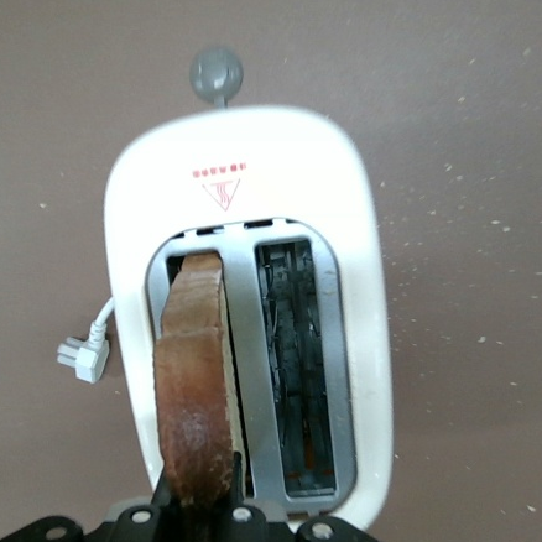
Depth to the white plug, please. (Unit: cm) Just the number.
=> 38.1
I need the width of the grey lever knob. (Unit: cm) Just the number.
=> 2.6
How far is the white plug @ (83,354) located from the grey lever knob @ (215,74)? (Unit: cm) Just the number.
=> 24.5
